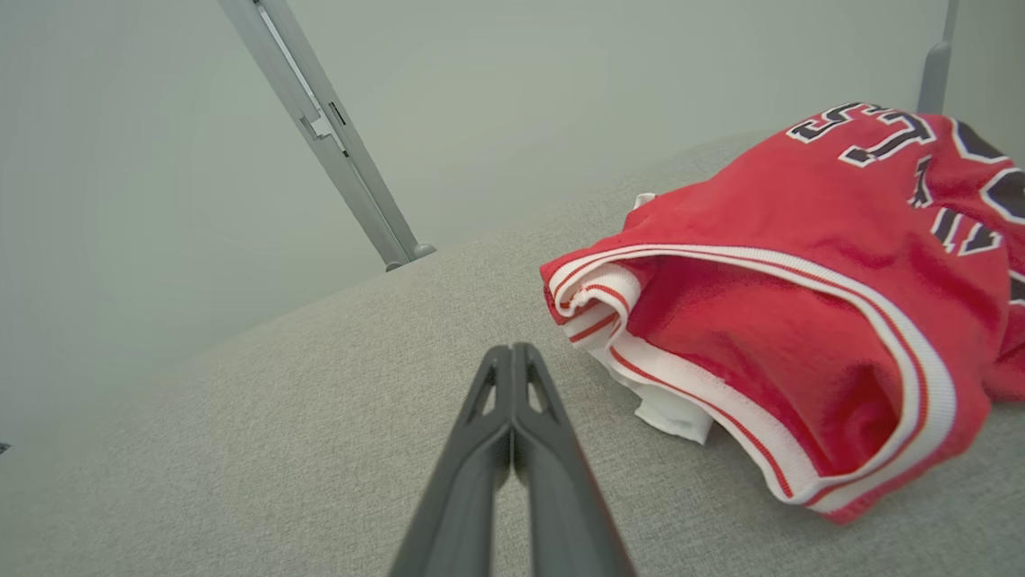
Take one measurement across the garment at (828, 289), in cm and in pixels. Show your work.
Real size ≈ 14.7 cm
Opposite edges: (743, 154), (938, 462)
Apparent size = √((938 - 743)² + (462 - 154)²) = 365 px
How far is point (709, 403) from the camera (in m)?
0.180
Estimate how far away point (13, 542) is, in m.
0.346
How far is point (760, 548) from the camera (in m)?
0.169
